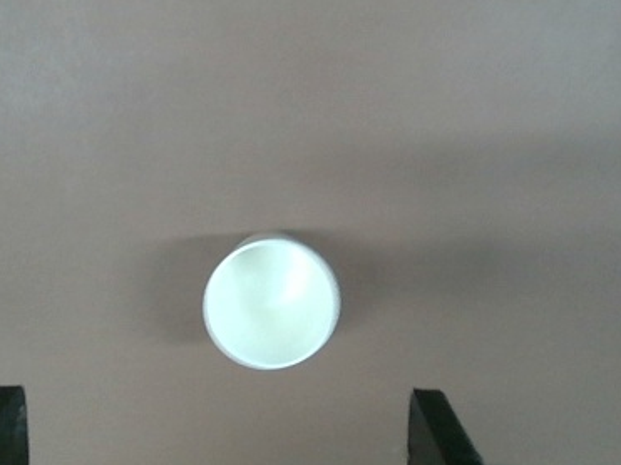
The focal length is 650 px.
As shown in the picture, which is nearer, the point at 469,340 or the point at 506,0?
the point at 506,0

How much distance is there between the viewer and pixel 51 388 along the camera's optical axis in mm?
462

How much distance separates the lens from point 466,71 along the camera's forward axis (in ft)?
1.492

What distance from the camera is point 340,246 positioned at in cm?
46.8

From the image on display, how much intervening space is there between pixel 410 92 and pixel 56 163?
0.251m

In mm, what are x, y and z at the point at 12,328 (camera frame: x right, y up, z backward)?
(-211, -68, -450)

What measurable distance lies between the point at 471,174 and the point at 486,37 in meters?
0.096

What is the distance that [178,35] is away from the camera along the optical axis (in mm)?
426

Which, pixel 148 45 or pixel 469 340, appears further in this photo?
pixel 469 340

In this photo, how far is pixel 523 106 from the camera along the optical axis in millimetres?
464

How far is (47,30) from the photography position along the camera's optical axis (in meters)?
0.415

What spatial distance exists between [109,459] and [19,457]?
361mm

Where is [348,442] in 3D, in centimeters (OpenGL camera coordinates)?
(2.7, -15.4, -49.7)

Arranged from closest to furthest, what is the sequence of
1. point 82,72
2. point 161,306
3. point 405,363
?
point 82,72 → point 161,306 → point 405,363

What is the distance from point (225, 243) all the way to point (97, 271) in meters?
0.092

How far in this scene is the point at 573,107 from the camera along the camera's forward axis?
46.9cm

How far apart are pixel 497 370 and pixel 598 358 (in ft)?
0.251

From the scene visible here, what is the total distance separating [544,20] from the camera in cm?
45.5

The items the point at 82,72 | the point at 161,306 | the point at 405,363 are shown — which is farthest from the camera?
the point at 405,363

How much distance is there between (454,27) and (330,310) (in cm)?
21.7

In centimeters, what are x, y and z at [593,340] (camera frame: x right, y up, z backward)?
(20.8, -7.9, -50.5)

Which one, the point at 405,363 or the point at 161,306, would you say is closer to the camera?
the point at 161,306

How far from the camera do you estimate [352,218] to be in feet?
1.525
